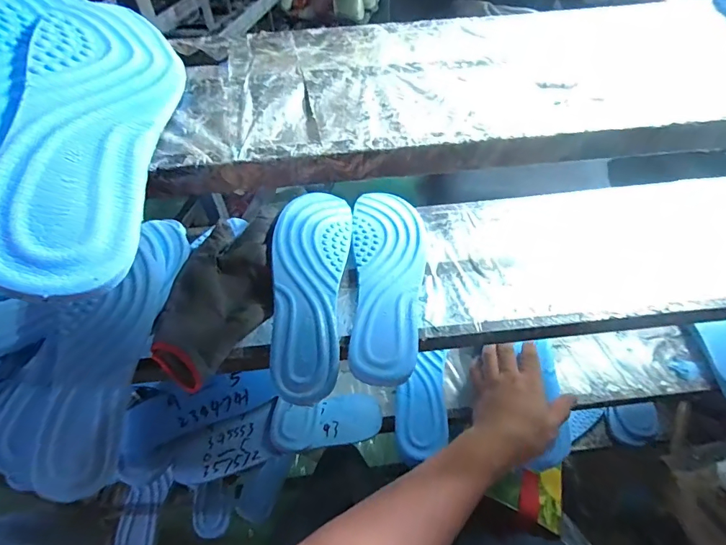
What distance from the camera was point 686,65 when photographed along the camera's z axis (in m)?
0.282

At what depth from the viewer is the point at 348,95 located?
0.871 feet

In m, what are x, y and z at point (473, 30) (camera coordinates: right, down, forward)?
(0.093, -0.202, 0.336)

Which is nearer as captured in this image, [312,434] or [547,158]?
[547,158]

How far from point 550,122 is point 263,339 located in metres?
0.289

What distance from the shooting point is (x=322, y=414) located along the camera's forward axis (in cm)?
51.8

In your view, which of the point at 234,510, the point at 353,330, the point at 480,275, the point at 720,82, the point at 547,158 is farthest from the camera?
the point at 234,510

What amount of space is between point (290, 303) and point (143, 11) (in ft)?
0.946

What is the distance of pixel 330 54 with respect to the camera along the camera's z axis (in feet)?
1.033

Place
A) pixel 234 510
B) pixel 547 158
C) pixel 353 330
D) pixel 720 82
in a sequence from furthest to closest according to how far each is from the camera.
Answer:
pixel 234 510 > pixel 353 330 > pixel 720 82 > pixel 547 158

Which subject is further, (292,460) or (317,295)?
(292,460)

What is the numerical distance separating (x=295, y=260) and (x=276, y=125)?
0.193 m

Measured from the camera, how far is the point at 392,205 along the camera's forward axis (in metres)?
0.500

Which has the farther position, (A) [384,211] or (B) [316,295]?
(A) [384,211]

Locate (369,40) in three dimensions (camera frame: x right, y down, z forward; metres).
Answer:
(0.005, -0.191, 0.330)

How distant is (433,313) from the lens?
0.399m

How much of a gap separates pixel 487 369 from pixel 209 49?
17.49 inches

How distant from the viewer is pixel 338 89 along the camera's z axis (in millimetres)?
271

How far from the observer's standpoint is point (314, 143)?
23.0 centimetres

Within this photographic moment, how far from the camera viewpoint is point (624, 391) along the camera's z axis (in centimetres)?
53.9

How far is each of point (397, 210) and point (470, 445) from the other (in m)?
0.276

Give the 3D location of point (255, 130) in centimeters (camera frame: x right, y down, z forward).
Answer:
(-6.5, -8.5, 24.1)

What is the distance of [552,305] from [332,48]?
1.016 ft
